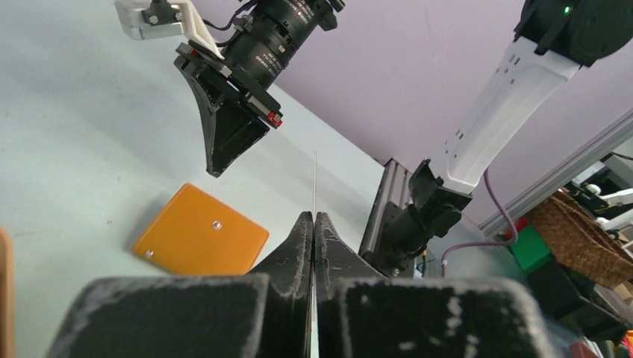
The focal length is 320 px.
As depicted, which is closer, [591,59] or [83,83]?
[591,59]

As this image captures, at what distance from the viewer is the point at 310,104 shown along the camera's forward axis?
81.2cm

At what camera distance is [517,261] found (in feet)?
2.580

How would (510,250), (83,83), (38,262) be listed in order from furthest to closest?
(510,250) → (83,83) → (38,262)

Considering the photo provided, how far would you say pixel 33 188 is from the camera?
0.285 metres

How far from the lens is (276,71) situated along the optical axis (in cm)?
31.4

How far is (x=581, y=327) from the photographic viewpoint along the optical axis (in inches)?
26.53

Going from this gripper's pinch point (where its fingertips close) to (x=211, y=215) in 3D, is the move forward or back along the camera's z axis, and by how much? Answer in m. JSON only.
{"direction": "forward", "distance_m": 0.174}

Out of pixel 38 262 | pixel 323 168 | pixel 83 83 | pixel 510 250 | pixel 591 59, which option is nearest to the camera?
pixel 38 262

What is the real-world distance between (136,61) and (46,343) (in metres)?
0.433

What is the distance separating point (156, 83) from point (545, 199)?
32.40 inches

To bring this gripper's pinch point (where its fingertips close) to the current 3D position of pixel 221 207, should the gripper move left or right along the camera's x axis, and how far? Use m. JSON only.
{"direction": "left", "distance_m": 0.099}

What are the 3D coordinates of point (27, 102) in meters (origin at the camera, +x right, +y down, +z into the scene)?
(-0.315, -0.084, 0.344)

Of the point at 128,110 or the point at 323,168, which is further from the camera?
the point at 323,168

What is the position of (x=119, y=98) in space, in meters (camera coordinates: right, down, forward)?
(-0.268, -0.111, 0.429)

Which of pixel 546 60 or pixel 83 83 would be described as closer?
pixel 546 60

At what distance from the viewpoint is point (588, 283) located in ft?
2.376

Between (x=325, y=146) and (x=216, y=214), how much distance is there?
0.375 meters

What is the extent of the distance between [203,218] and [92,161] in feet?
0.456

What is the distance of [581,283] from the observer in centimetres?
72.0

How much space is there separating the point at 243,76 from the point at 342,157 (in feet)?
1.344

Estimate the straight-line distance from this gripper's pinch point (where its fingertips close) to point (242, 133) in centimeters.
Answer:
21.3

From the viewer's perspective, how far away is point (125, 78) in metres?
0.463

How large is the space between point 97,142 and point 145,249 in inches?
6.16

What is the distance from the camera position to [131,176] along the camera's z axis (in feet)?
1.152

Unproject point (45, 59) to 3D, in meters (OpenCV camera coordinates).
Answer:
(-0.346, -0.154, 0.403)

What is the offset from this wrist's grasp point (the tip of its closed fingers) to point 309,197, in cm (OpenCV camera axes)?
(-1.2, 0.9, 36.0)
